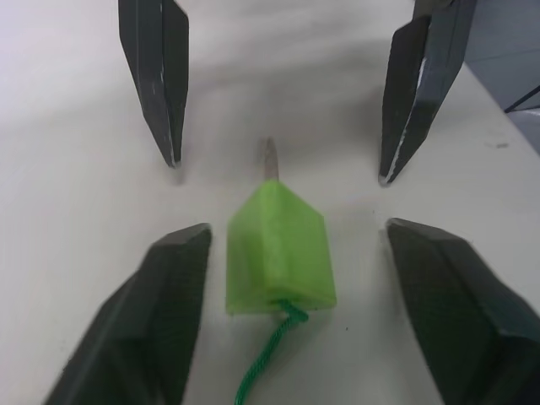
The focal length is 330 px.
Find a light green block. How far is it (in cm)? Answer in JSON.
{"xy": [278, 255], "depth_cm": 7.7}
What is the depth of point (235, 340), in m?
0.090
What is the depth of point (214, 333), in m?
0.091
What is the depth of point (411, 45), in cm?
9.7
